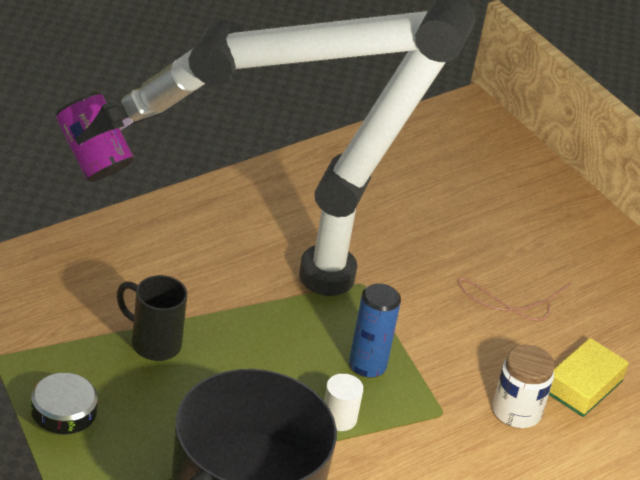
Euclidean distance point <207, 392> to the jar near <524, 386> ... 0.42 metres
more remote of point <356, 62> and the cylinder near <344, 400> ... Point <356, 62>
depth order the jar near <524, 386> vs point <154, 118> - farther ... Point <154, 118>
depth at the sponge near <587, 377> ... 2.56 metres
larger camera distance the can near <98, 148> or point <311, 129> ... Point <311, 129>
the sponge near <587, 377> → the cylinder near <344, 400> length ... 0.36 metres
